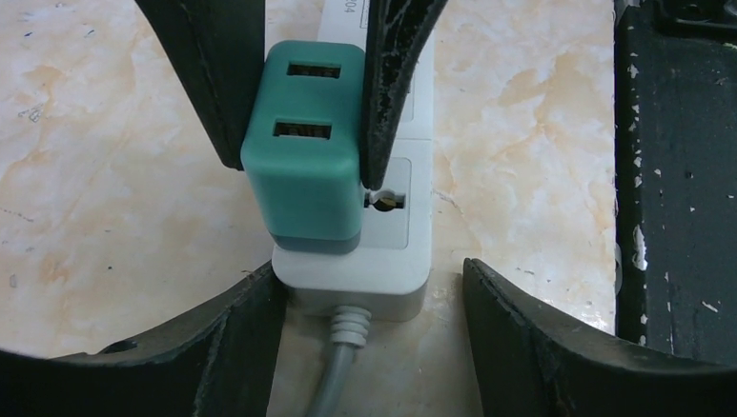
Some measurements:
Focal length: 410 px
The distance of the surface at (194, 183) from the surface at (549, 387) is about 6.0 inches.
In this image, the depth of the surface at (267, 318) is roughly 4.7 inches.
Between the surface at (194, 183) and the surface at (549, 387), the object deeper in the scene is the surface at (194, 183).
